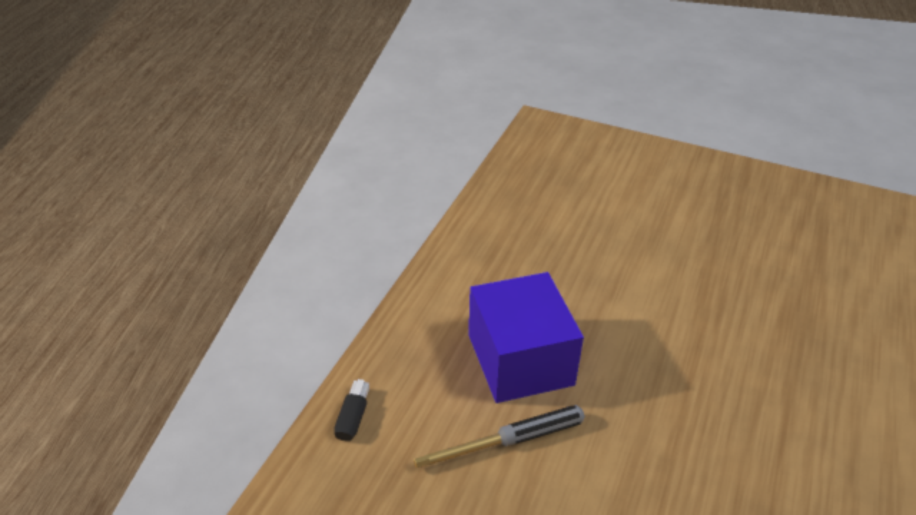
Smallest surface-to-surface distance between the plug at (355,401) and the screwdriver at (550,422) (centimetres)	4.9 cm
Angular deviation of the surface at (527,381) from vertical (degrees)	0 deg
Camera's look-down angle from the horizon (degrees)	42 deg
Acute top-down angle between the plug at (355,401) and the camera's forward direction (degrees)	10 deg
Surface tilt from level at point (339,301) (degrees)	0 deg
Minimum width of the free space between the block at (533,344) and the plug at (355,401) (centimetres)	9.1 cm
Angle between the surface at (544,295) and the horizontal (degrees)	0 deg
